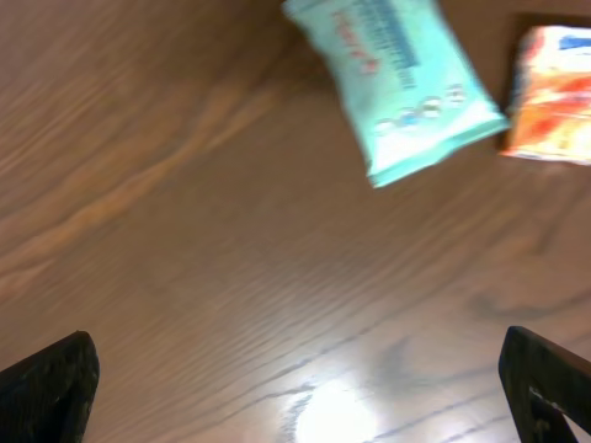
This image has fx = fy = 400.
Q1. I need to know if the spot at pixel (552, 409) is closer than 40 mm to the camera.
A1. no

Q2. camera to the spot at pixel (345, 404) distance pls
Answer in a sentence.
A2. The distance between the lens and the spot at pixel (345, 404) is 27.5 cm.

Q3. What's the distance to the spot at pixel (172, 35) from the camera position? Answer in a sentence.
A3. From where the picture was taken, the spot at pixel (172, 35) is about 27.9 cm away.

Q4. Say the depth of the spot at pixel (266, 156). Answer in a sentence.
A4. Measured from the camera, the spot at pixel (266, 156) is 27.5 cm away.

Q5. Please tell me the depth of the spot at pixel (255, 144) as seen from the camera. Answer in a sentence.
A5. The estimated depth of the spot at pixel (255, 144) from the camera is 27.5 cm.

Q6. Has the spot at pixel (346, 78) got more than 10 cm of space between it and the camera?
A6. yes

